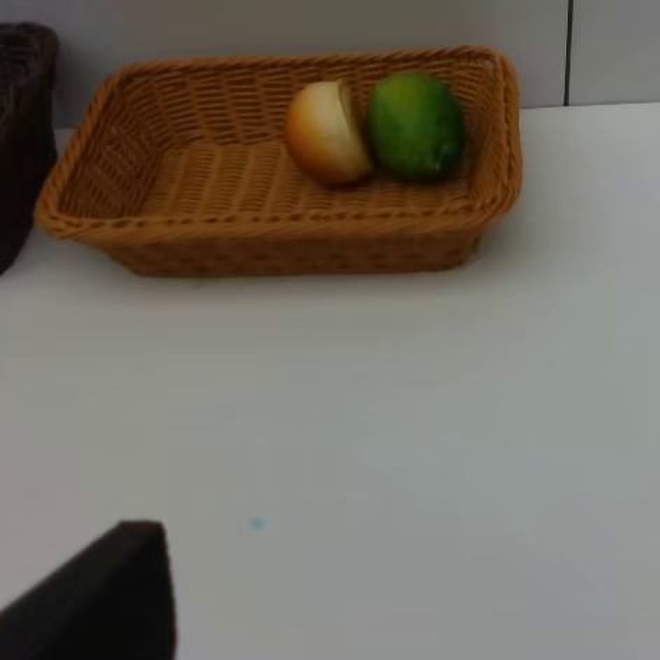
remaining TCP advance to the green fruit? approximately 17.2 inches
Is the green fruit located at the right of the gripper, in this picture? no
